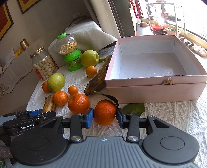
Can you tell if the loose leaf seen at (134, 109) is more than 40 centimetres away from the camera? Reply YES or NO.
NO
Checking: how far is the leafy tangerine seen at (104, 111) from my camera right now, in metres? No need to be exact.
0.12 metres
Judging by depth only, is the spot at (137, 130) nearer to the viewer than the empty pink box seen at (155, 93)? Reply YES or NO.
YES
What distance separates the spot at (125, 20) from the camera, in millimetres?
799 millimetres
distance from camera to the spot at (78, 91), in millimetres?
271 millimetres
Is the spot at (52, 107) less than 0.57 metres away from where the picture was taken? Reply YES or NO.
YES
